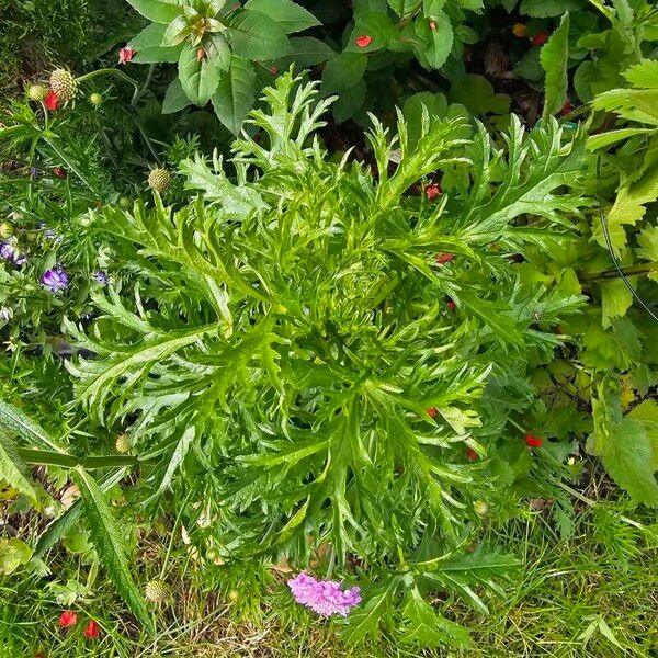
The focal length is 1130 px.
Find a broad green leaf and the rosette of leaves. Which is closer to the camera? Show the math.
Broad green leaf: pixel (111, 546), depth ≈ 63.6 cm
Rosette of leaves: pixel (340, 345), depth ≈ 74.1 cm
Depths: 63.6 < 74.1
Closer: broad green leaf
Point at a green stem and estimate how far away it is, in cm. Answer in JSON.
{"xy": [74, 460], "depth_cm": 67.9}
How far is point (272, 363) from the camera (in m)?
0.681
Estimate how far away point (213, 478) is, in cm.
79.6
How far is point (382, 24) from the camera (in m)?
0.941
